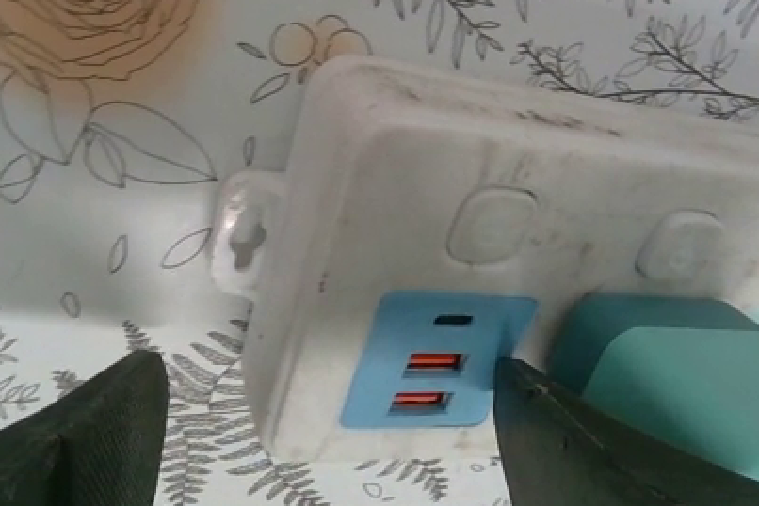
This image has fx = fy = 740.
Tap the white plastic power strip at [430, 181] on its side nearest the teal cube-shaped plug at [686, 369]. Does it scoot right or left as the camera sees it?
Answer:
Left
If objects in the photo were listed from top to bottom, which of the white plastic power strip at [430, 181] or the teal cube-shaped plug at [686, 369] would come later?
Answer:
The teal cube-shaped plug
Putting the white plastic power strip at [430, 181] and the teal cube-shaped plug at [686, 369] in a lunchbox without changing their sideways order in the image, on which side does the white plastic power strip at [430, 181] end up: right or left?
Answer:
Left
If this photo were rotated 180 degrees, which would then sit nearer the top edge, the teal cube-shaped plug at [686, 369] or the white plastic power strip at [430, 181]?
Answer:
The teal cube-shaped plug
